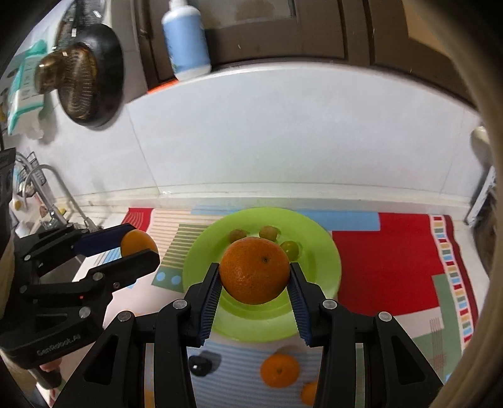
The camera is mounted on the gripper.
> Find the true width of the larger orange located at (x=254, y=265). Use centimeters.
4.0 cm
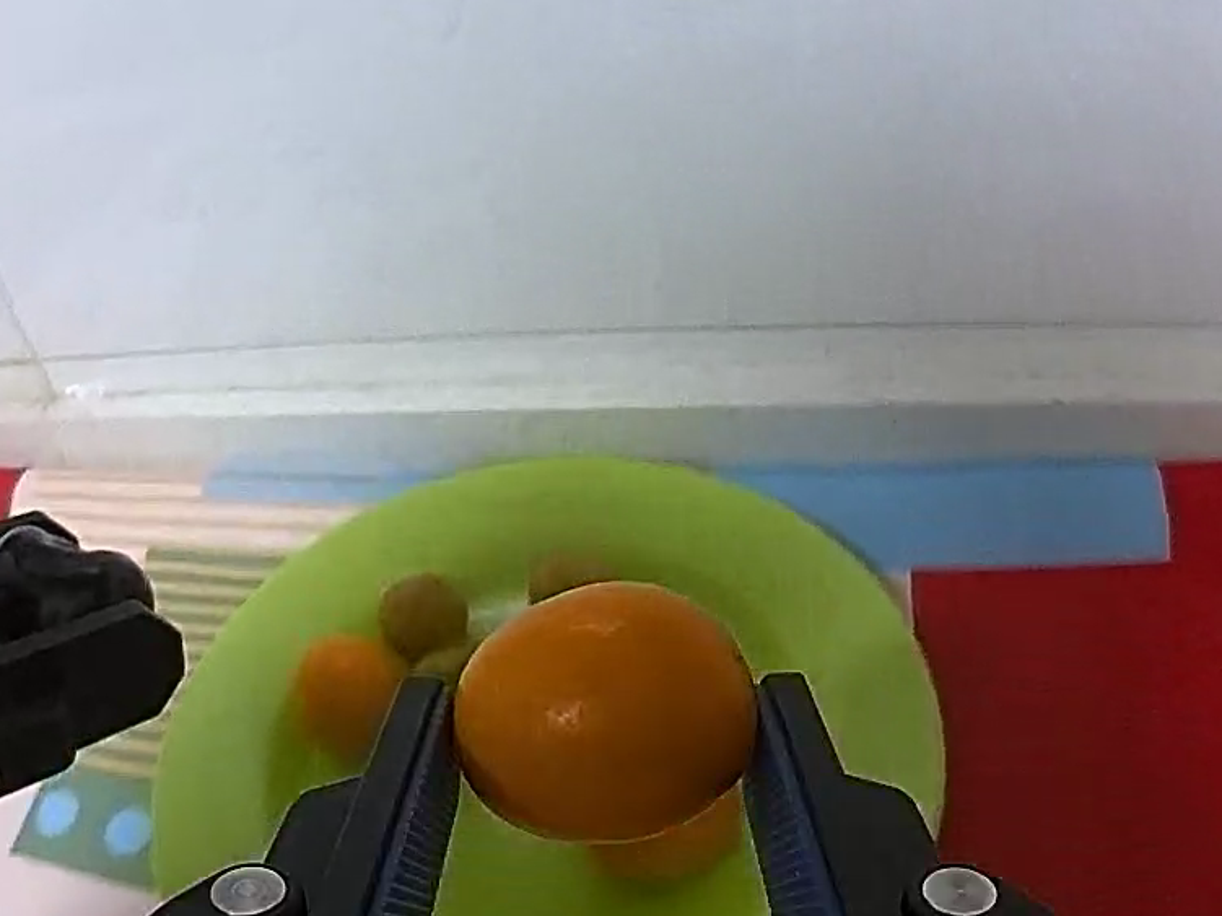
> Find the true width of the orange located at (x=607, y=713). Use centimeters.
3.3 cm
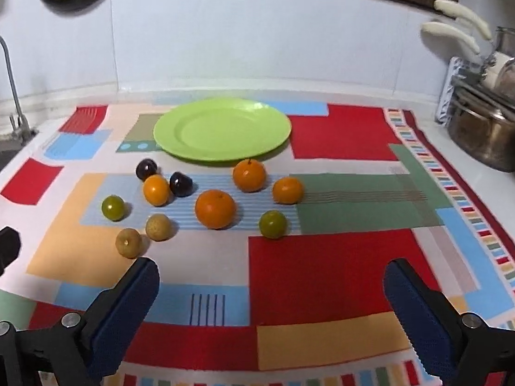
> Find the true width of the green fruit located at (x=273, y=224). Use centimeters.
2.8 cm
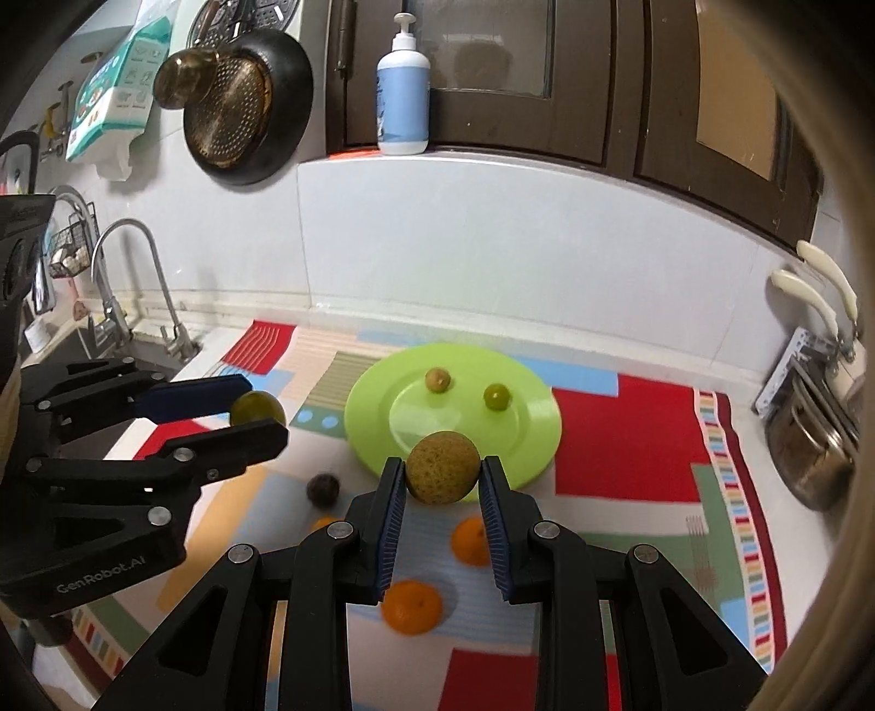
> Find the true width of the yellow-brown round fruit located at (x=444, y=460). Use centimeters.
2.4 cm
